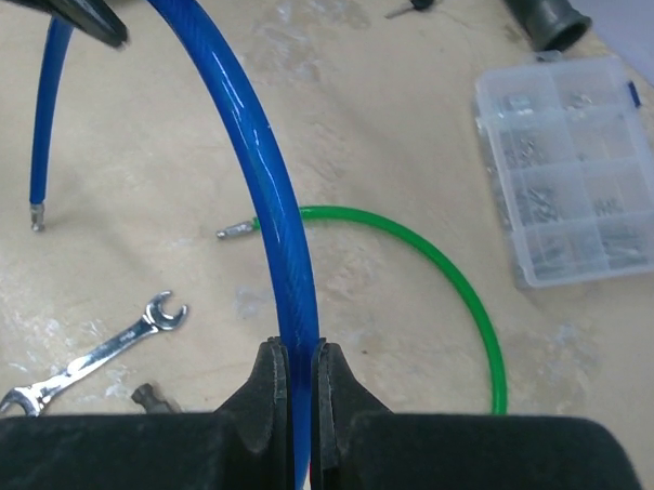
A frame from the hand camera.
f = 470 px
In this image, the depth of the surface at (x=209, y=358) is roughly 39.7 cm.
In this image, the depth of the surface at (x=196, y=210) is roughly 43.1 cm.
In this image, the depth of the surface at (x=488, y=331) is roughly 40.9 cm.
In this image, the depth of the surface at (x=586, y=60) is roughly 44.9 cm.
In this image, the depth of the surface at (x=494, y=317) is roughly 41.9 cm.
